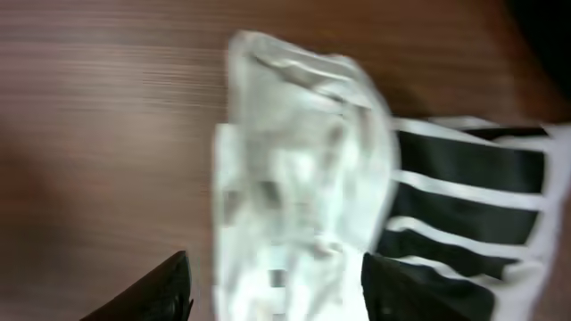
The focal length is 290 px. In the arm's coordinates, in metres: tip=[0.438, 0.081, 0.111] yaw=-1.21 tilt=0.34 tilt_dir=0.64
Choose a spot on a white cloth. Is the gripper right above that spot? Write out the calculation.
White cloth: at (303, 178)
Spot straight below the gripper: (298, 193)
Offset right in the image: about 0.004 m
Offset up in the image: about 0.010 m
Image right, in the arm's axes = (cos(yaw), sin(yaw)) = (cos(-1.21), sin(-1.21)) = (0.353, -0.936)
Image up, in the arm's axes = (-sin(yaw), cos(yaw)) = (0.936, 0.353)
Move = offset right * image right + offset up * image up = 0.004 * (0.353, -0.936) + 0.010 * (0.936, 0.353) = (0.011, 0.000) m
Target = tip + move = (0.438, 0.081) + (0.011, 0.000) = (0.449, 0.081) m
Distance to move = sqrt(0.011^2 + 0.000^2) = 0.011 m
Lined up (within 0.02 m)? 0.011 < 0.02, so yes
